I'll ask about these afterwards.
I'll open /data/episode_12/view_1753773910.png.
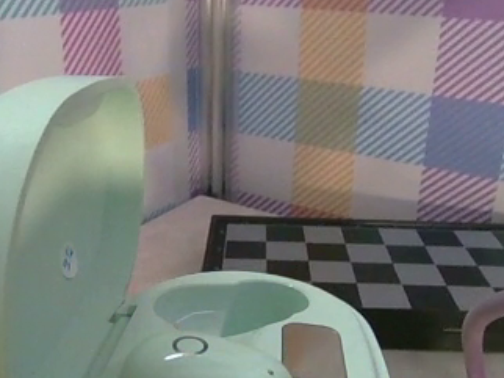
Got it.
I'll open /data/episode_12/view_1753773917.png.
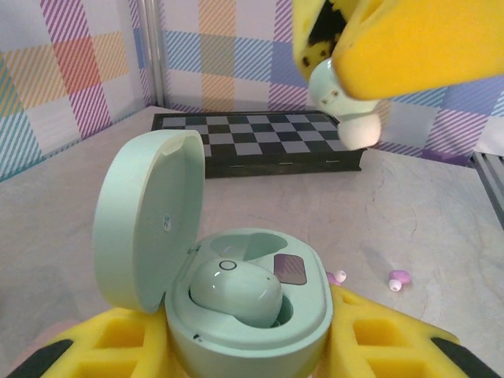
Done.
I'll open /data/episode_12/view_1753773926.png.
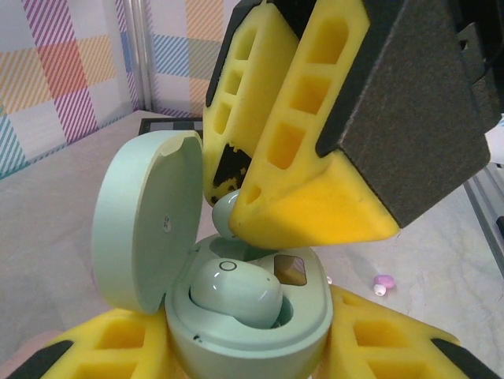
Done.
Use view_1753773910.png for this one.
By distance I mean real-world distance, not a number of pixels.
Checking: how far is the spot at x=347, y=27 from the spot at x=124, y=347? 28.5 inches
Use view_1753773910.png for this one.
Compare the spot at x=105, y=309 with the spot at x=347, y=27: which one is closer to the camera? The spot at x=105, y=309
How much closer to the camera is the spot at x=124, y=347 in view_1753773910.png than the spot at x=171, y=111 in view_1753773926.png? 28.9 inches
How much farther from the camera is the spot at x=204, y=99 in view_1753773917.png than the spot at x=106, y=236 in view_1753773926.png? 28.8 inches
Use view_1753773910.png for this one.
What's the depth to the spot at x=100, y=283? 3.6 inches
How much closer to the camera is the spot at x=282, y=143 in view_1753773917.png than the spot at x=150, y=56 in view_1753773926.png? 8.9 inches
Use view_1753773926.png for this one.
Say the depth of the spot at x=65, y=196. 17.7 inches
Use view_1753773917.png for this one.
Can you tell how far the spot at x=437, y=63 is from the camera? 2.7 inches
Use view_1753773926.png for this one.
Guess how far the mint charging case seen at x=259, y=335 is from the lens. 2.3 inches
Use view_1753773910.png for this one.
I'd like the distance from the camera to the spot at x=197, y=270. 25.6 inches
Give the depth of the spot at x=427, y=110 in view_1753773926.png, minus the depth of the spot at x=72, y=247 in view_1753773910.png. -0.9 inches
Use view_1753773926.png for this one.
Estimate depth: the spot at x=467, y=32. 2.5 inches
